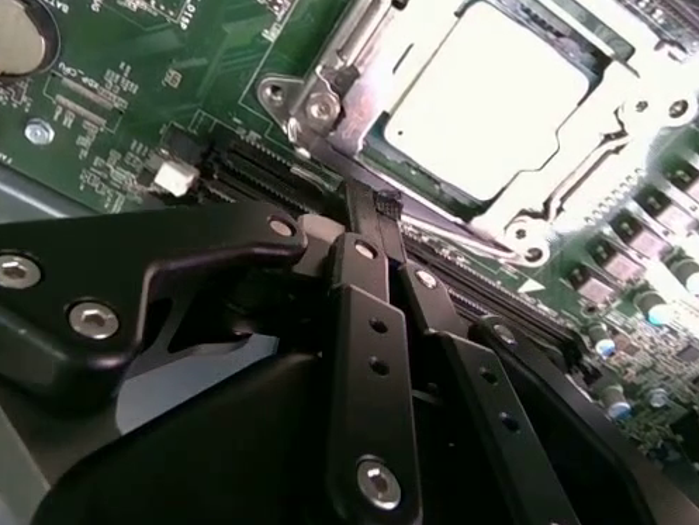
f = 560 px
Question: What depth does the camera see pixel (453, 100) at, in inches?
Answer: 6

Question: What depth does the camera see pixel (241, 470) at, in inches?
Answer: 3

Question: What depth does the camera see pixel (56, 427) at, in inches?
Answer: 3

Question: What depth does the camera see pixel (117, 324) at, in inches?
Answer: 3

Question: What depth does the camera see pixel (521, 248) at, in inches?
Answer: 7

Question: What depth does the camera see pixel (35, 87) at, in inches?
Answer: 6

